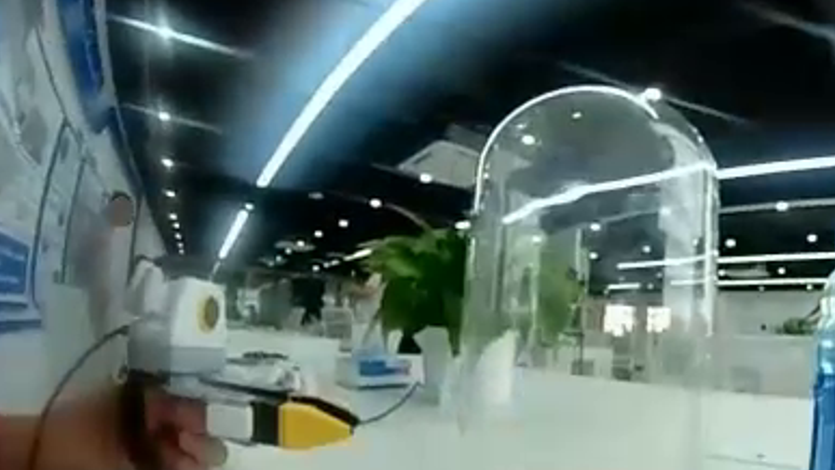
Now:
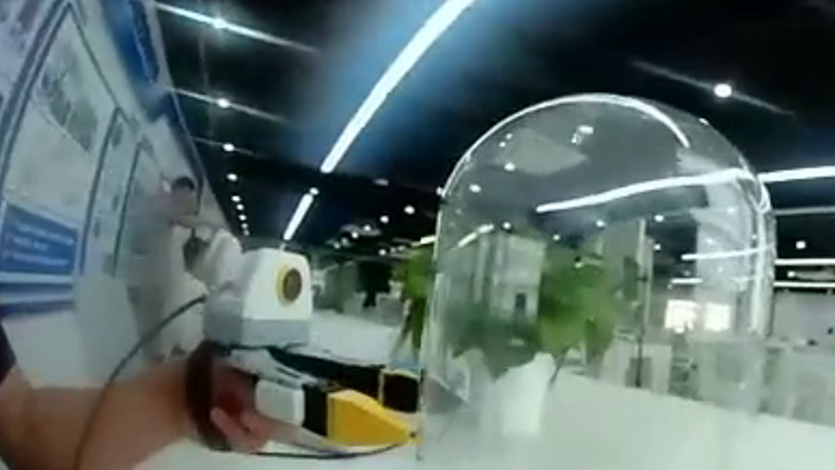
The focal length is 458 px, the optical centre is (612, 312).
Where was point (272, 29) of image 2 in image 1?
[217, 38]
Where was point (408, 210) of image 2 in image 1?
[342, 223]
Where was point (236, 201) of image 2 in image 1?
[172, 219]
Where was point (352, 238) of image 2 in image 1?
[286, 254]
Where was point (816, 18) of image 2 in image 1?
[746, 23]
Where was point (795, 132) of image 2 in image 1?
[725, 133]
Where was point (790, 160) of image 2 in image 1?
[722, 160]
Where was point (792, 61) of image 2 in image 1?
[722, 65]
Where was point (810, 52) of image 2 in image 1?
[739, 56]
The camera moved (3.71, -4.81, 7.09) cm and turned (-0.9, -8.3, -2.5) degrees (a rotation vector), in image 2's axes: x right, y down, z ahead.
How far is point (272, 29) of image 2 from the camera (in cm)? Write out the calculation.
Match in image 1: (217, 38)
Lens distortion: too large to triangulate
Estimated depth ~ 222.7 cm
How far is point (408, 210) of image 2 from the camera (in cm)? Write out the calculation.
Match in image 1: (342, 223)
Lens distortion: too large to triangulate
Estimated depth ~ 489.8 cm
